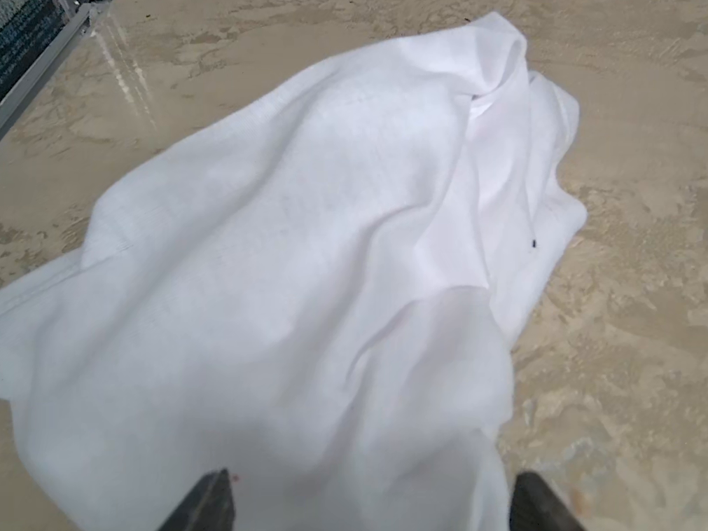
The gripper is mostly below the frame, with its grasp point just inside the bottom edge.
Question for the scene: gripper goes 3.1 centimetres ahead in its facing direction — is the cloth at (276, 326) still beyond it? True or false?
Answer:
True
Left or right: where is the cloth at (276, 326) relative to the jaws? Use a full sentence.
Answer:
The side of the gripper that the cloth at (276, 326) is on is the left.
